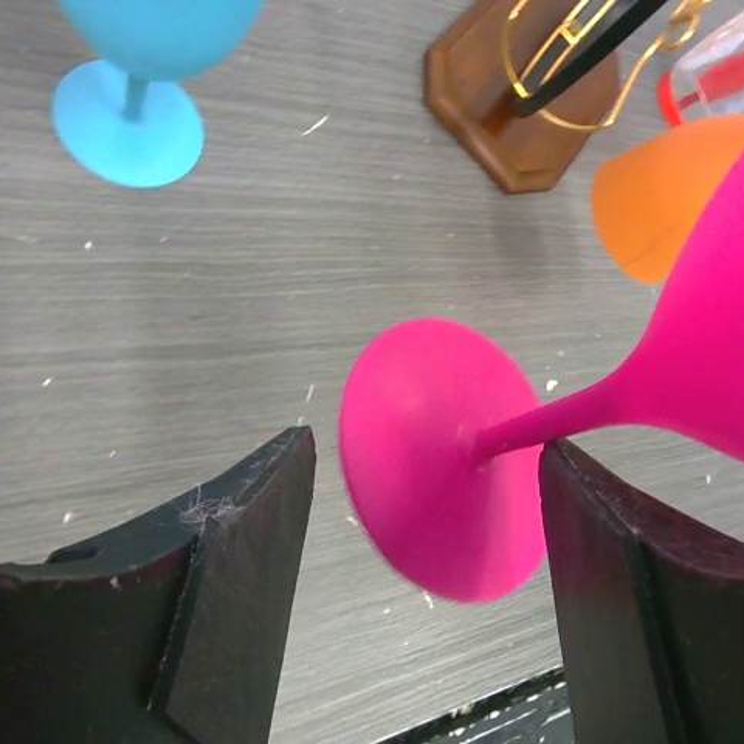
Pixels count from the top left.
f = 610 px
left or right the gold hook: right
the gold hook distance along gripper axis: 0.371 m
